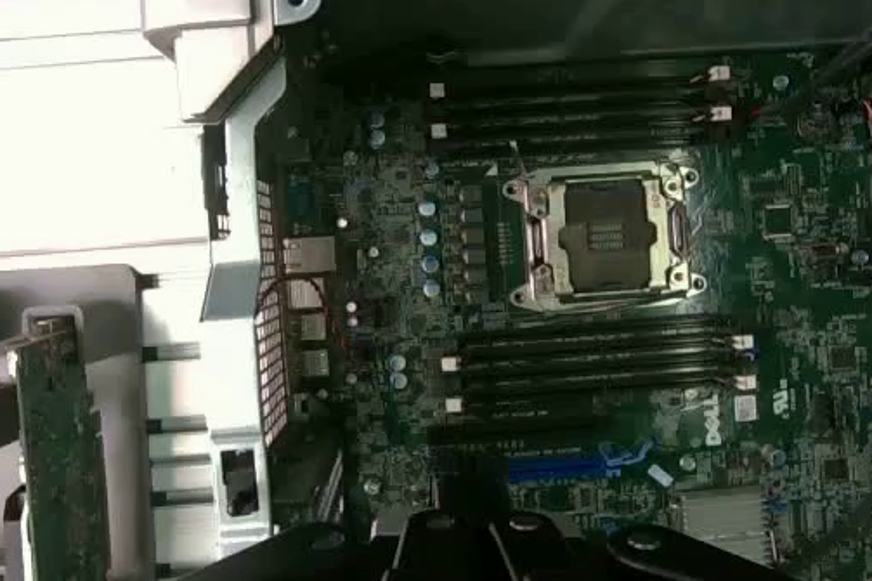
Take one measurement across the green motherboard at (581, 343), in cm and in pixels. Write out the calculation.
True span ≈ 24.3 cm
Edge pixels: (565, 69), (593, 533)
Span in pixels = √((593 - 565)² + (533 - 69)²) = 465 px
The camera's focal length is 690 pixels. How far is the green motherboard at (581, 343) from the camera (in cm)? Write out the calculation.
Depth = focal length × true span / span in pixels = 690 × 24.3 / 465 = 36.1 cm
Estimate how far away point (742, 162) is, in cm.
35.8
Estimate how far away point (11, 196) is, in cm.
36.9
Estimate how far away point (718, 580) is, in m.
0.089
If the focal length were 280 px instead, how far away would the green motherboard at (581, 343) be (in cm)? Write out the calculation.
Depth = focal length × true span / span in pixels = 280 × 24.3 / 465 = 14.6 cm
